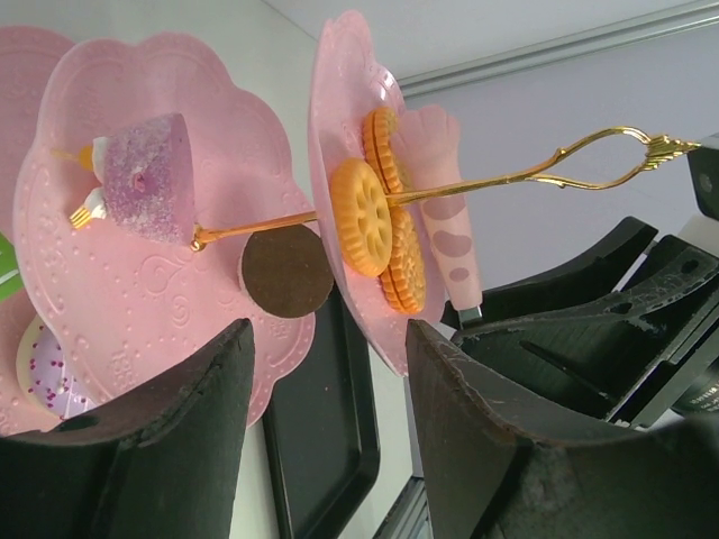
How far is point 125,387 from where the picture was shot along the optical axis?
0.646ft

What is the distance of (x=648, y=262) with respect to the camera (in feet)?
0.852

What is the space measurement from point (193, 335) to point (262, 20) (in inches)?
16.70

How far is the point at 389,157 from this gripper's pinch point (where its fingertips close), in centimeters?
8.4

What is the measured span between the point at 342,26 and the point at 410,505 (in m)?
0.854

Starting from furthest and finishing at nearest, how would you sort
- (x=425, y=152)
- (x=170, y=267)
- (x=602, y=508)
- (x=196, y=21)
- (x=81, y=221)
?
(x=196, y=21)
(x=170, y=267)
(x=425, y=152)
(x=81, y=221)
(x=602, y=508)

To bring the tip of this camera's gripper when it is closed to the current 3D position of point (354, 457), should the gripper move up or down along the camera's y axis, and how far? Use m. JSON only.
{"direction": "down", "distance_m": 0.237}

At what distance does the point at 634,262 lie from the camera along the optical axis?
0.914ft

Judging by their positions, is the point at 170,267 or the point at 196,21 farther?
the point at 196,21

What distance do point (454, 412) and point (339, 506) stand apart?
0.570 metres

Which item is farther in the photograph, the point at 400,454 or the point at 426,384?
the point at 400,454

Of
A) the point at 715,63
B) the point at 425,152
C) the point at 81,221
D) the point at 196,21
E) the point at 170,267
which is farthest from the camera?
the point at 715,63

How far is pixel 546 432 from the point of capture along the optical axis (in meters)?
0.064

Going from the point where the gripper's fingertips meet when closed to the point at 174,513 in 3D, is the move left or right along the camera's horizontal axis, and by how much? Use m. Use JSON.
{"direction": "left", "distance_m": 0.019}

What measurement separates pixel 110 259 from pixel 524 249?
0.739m

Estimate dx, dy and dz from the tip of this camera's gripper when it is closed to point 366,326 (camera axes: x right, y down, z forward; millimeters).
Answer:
(12, 2, 28)

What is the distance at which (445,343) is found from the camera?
121mm

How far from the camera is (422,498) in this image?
0.912 m

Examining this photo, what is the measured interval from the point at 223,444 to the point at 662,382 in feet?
0.700

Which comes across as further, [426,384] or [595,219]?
[595,219]

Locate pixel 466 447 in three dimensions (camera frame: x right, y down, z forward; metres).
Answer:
(0.018, 0.030, 0.082)

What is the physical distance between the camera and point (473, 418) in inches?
3.09

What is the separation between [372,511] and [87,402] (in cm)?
54.4

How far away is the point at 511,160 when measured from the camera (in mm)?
825

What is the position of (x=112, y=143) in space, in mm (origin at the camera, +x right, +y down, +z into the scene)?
(-95, -49, 180)

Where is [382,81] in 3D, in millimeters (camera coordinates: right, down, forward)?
(10, -80, 206)

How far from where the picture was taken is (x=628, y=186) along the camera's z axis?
766 millimetres
